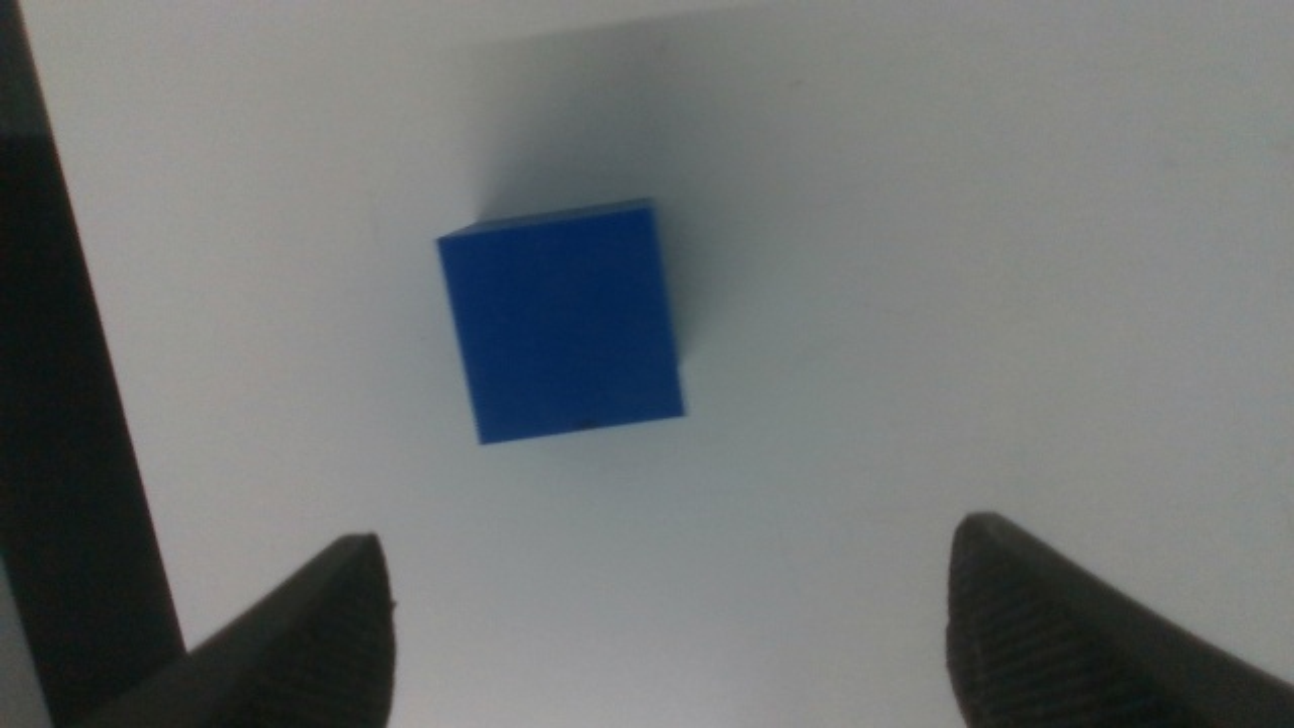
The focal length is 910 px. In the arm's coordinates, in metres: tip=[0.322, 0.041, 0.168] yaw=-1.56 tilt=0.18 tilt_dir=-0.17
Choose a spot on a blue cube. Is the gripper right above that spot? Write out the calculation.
Blue cube: at (555, 280)
Going straight down, the gripper lands at: (652, 426)
Offset right in the image ≈ -0.020 m
Offset up in the image ≈ 0.034 m
Image right, in the arm's axes = (cos(yaw), sin(yaw)) = (cos(-1.56), sin(-1.56)) = (0.011, -1.000)
Image up, in the arm's axes = (-sin(yaw), cos(yaw)) = (1.000, 0.011)
Move = offset right · image right + offset up · image up = -0.020 · (0.011, -1.000) + 0.034 · (1.000, 0.011) = (0.034, 0.020) m
New position = tip + move = (0.322, 0.041) + (0.034, 0.020) = (0.356, 0.061) m
Distance to move = √(0.034² + 0.020²) = 0.039 m
Lined up (within 0.02 m)? 0.039 ≥ 0.02, so no
